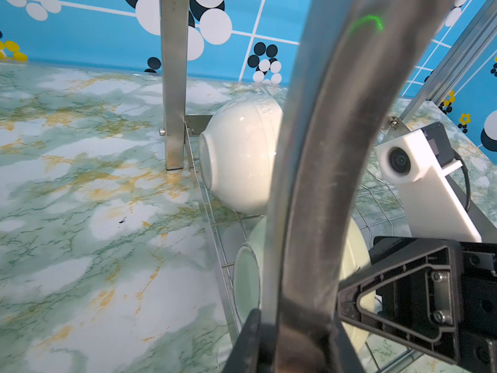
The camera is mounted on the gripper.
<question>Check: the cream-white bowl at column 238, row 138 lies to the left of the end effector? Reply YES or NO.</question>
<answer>YES</answer>
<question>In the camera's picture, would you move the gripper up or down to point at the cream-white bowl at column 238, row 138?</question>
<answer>up</answer>
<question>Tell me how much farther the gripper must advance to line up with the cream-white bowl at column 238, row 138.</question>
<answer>approximately 0.148 m</answer>
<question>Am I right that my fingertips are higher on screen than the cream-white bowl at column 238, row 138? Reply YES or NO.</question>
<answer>NO</answer>
